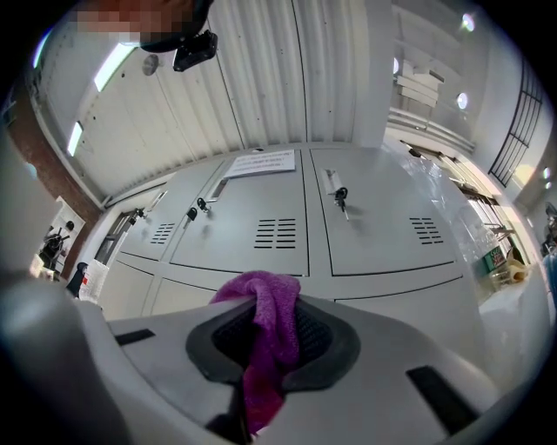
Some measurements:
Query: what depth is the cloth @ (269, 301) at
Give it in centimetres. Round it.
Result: 8
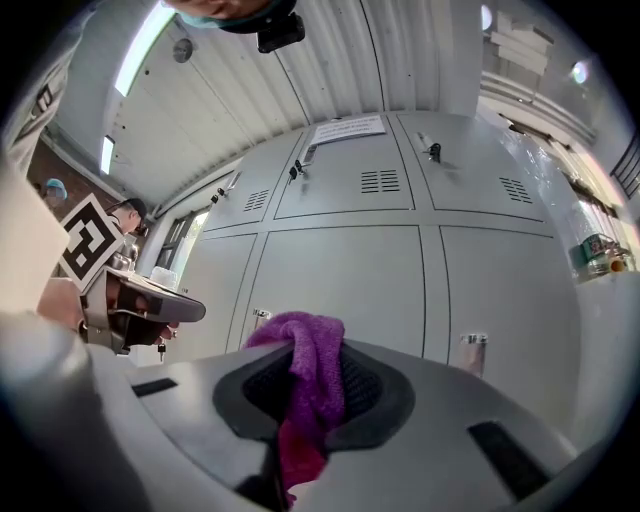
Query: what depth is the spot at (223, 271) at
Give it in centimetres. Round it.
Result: 29
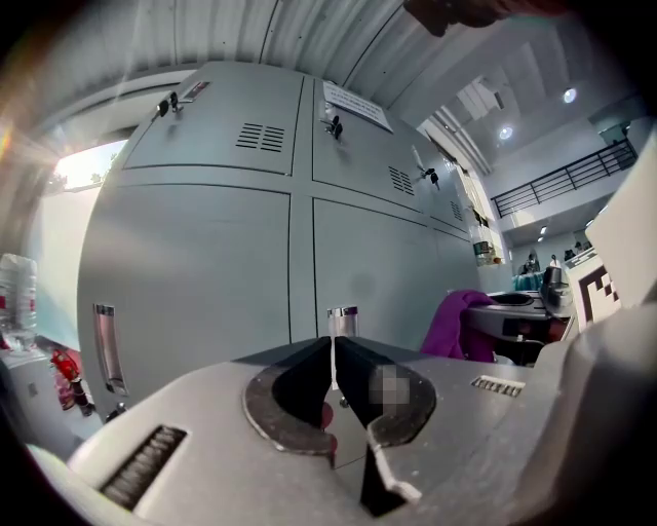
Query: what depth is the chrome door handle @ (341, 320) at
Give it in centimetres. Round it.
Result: 18
